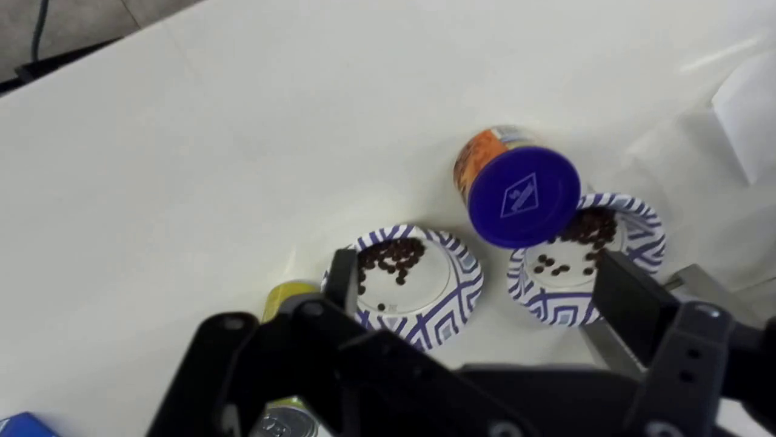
How wide is the can @ (516, 178) from the gripper's point of view?
~82 millimetres
how far away is the can @ (516, 178) from the camera in this shot
~331 millimetres
Quick check: how far is the can @ (516, 178) from the patterned paper bowl @ (556, 296)?
~185 millimetres
Estimate depth: the patterned paper bowl @ (556, 296).
~458 millimetres
